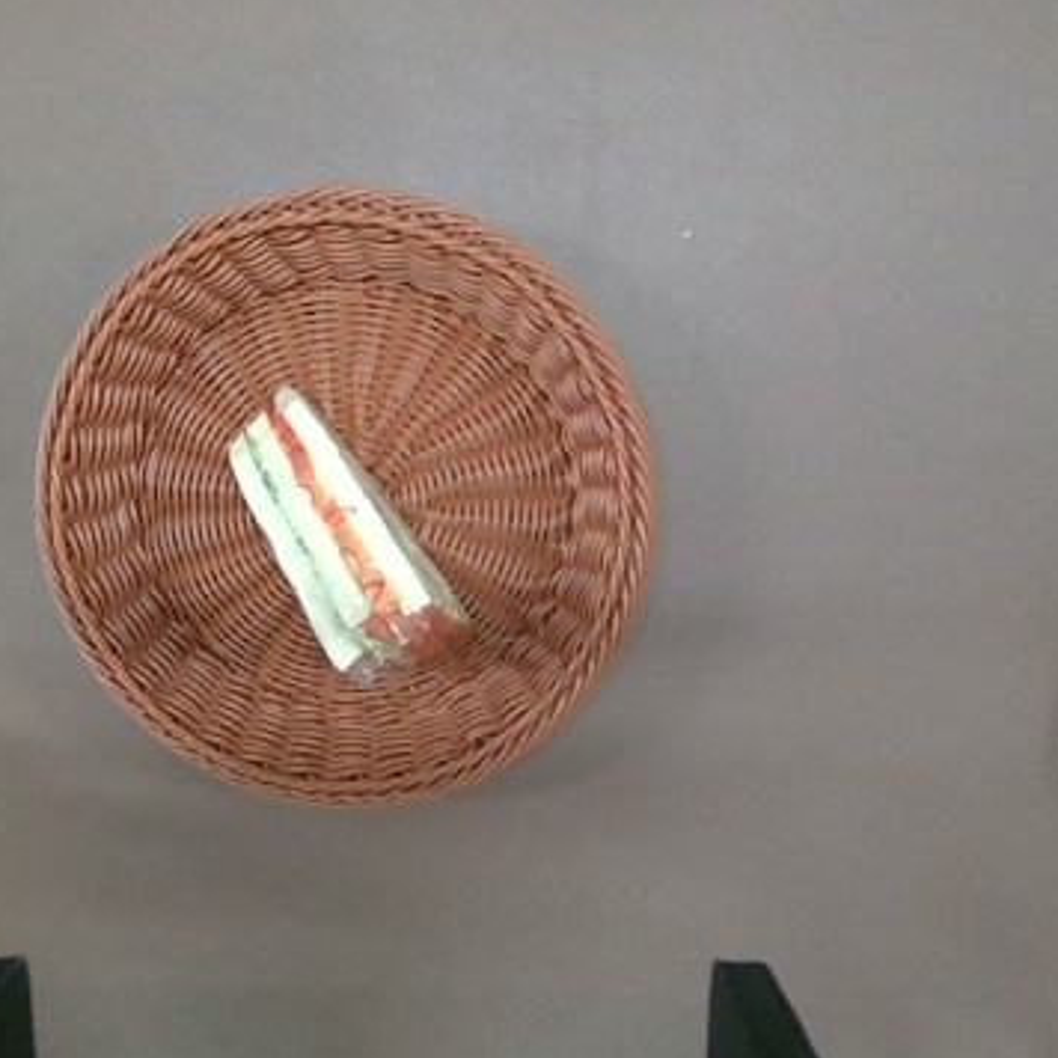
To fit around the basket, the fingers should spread 292 millimetres.
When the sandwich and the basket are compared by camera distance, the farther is the basket.
